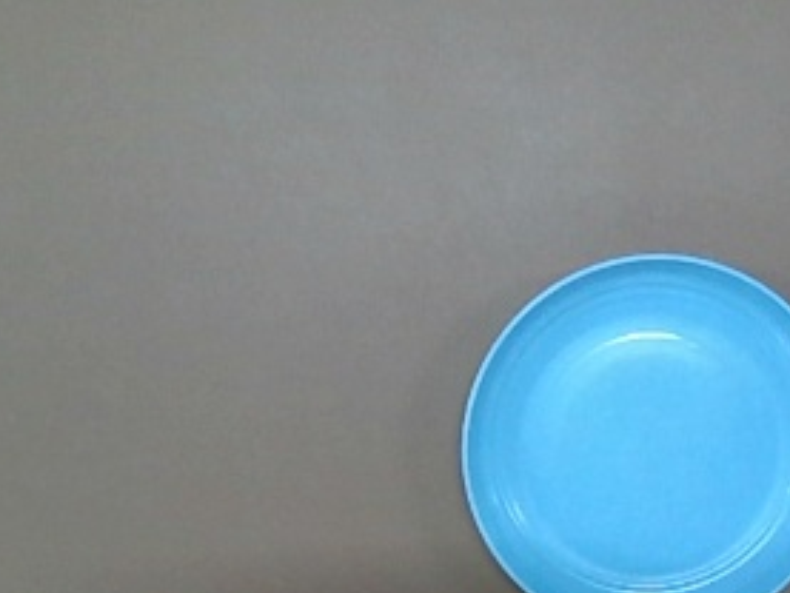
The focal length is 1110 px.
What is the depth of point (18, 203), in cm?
56.8
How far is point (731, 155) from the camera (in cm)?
57.0
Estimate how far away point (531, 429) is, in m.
0.581
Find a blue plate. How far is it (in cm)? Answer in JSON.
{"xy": [657, 426], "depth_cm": 58.4}
